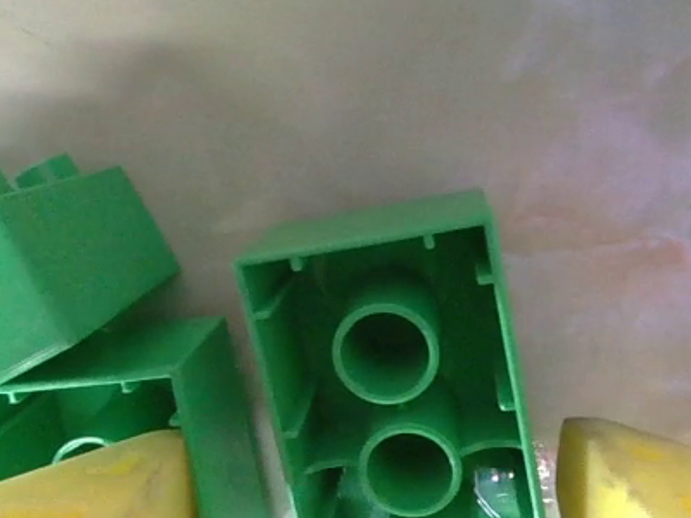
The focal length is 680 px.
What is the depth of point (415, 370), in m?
0.086
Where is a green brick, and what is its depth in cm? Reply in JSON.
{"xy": [403, 265], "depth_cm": 9.4}
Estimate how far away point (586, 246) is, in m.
0.099
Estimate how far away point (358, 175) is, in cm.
10.1
